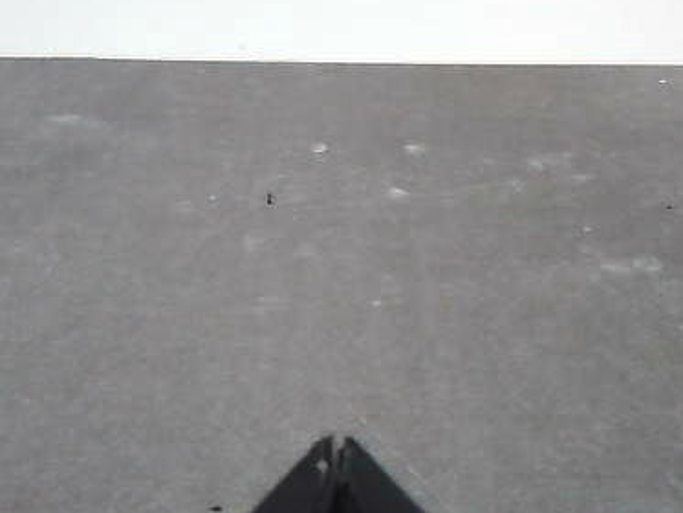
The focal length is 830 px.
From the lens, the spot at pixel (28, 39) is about 72.6 cm away.
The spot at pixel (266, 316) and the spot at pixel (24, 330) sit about 10.7 cm from each other.
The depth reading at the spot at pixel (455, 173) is 53.0 cm.
